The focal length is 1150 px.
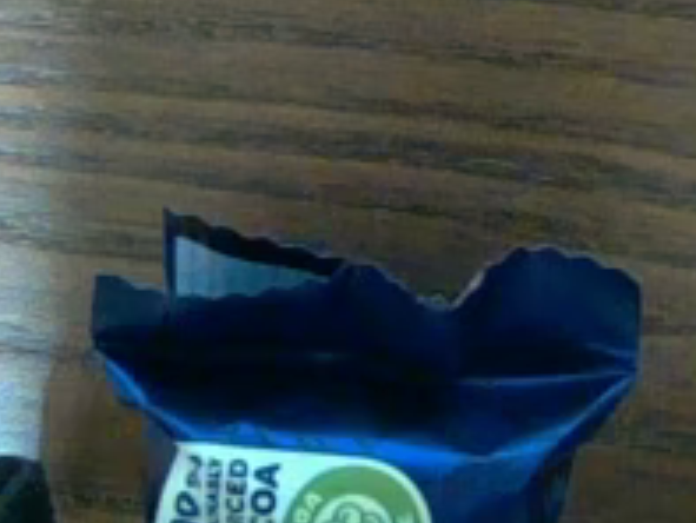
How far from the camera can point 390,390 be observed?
0.083 m

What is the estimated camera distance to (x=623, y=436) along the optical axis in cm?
10.0

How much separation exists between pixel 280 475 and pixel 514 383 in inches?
0.69

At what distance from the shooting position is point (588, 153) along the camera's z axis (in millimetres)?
96

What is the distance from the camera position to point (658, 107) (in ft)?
0.311

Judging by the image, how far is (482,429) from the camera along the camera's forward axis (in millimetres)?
82

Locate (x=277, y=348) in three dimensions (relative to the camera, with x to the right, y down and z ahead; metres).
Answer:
(-0.005, 0.006, 0.085)

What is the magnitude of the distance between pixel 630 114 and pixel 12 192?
0.176 feet

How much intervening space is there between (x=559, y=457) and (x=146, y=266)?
3.9 cm

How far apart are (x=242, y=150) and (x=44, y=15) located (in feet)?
0.068

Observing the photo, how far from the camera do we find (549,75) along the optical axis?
0.312 feet

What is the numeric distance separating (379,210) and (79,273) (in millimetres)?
27

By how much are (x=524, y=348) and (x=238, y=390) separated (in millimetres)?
21

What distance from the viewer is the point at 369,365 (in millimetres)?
84

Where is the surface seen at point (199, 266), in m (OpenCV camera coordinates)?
(-0.011, 0.000, 0.084)

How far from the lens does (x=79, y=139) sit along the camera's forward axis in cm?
10.0

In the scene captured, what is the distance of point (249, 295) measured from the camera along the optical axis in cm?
8.4

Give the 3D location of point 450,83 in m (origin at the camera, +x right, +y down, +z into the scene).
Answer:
(0.009, -0.015, 0.096)
